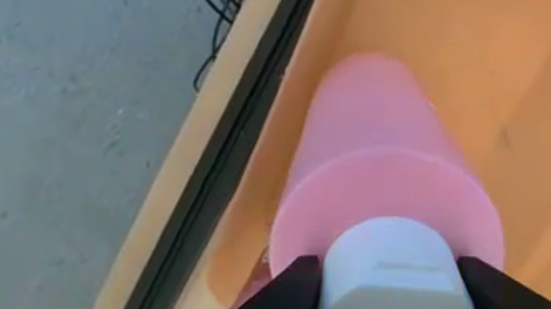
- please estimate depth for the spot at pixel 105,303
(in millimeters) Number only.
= 293
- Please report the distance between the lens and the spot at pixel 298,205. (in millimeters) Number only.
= 105
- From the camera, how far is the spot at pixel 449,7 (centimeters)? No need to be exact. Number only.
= 25
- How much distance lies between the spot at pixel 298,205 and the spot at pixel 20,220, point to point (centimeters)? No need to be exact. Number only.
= 129
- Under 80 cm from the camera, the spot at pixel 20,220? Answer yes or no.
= No
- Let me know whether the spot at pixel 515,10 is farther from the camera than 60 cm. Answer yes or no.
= No
